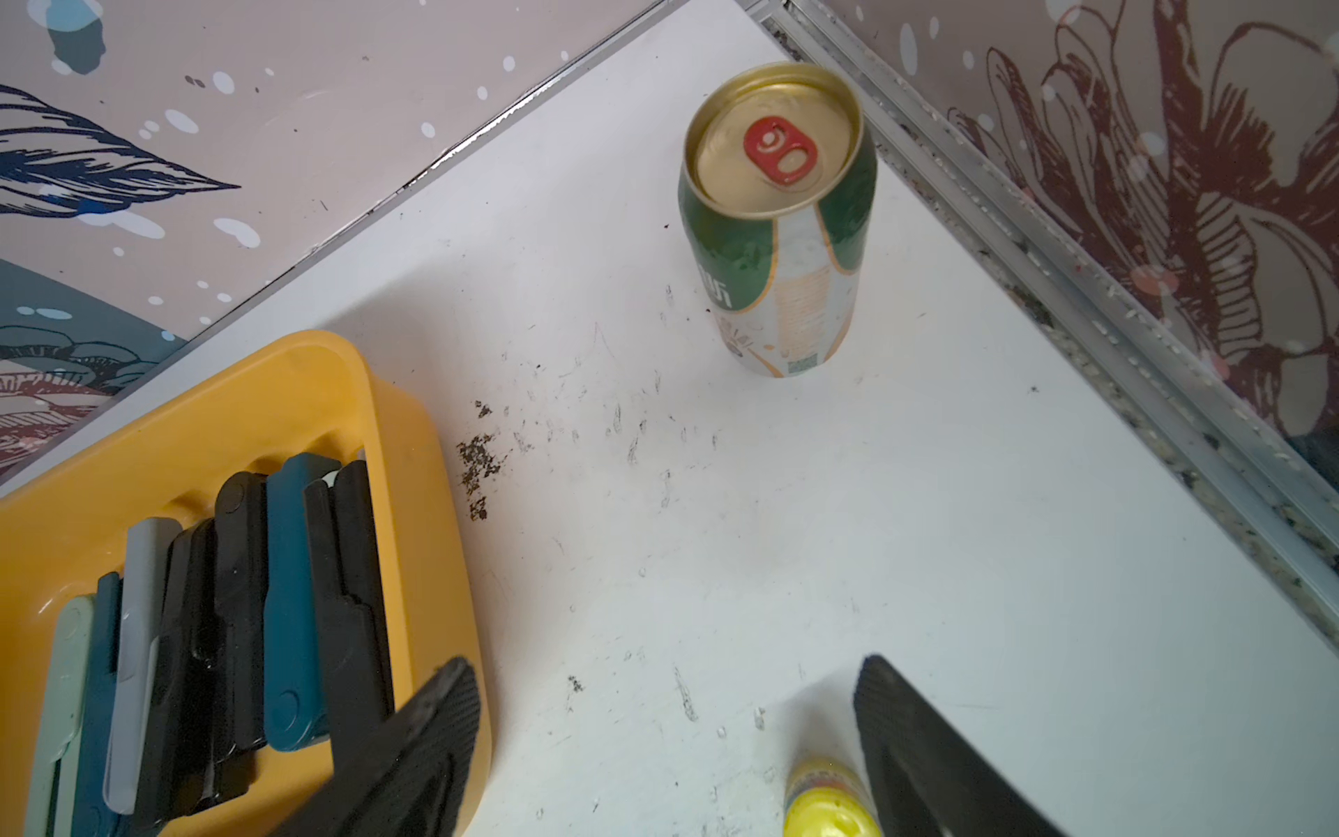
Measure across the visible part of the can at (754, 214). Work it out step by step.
Physical size: about 6.0 cm
Endpoints: (679, 204), (866, 231)
Apparent size = sqrt((866 - 679)^2 + (231 - 204)^2) = 189 px
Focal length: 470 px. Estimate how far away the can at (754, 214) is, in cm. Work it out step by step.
Depth = focal length * physical size / apparent size = 470 * 6.0 / 189 = 14.9 cm
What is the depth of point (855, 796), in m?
0.166
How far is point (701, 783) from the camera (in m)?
0.202
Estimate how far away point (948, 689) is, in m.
0.189
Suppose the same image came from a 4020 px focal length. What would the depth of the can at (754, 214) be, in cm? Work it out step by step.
Depth = focal length * physical size / apparent size = 4020 * 6.0 / 189 = 127.6 cm
